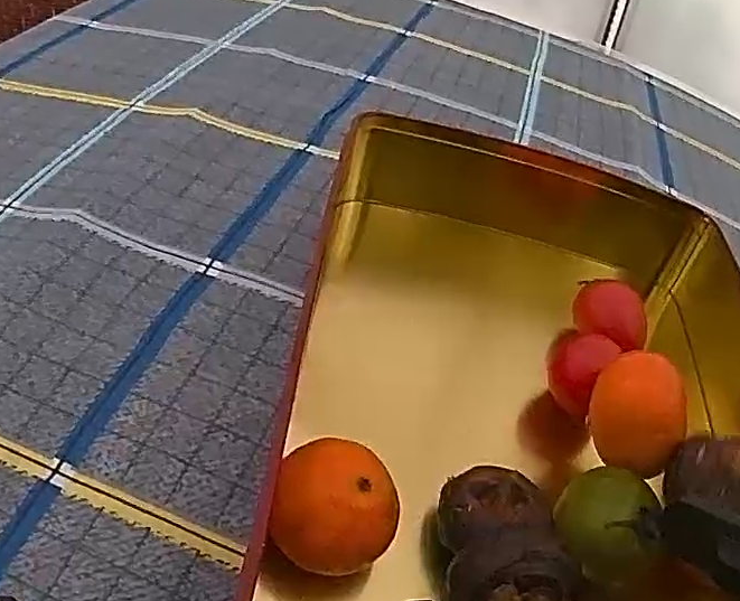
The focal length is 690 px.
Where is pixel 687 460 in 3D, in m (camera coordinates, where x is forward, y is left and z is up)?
(0.186, -0.097, -0.042)

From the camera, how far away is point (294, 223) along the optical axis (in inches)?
11.95

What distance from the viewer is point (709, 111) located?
572mm

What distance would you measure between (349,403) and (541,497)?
7.3 centimetres

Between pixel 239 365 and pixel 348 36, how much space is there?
0.34m

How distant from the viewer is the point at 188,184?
12.25 inches

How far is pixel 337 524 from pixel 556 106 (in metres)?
0.39

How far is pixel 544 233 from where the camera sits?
0.32 m

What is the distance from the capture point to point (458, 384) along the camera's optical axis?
253 mm

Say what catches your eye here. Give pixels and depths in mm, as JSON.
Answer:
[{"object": "dark brown fruit", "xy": [721, 475], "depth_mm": 176}, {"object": "gold tin", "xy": [429, 365], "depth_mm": 256}, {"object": "green fruit", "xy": [608, 524], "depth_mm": 186}]

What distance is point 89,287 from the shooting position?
0.25m

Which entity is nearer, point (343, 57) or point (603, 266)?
point (603, 266)

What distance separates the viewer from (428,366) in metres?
0.26

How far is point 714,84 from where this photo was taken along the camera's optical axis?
878 millimetres

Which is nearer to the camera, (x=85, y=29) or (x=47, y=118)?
(x=47, y=118)

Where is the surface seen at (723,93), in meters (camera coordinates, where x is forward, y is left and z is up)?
(0.878, -0.524, 0.315)

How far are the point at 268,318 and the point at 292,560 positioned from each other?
10.5cm

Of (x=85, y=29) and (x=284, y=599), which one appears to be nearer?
(x=284, y=599)
